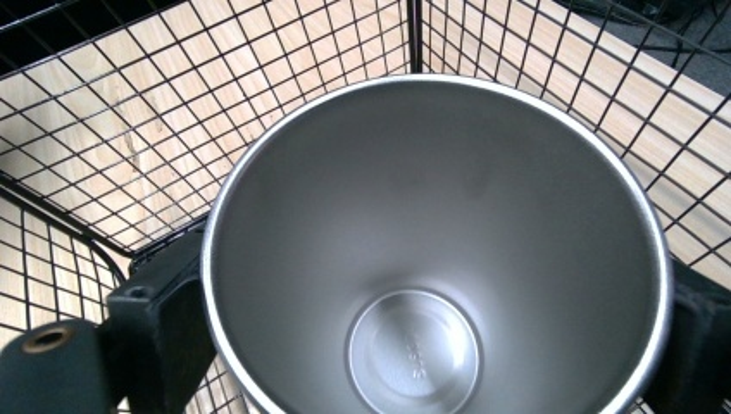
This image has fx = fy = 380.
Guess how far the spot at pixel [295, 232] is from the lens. approx. 9.2 cm
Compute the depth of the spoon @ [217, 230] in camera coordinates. not found
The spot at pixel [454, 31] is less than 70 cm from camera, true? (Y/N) Y
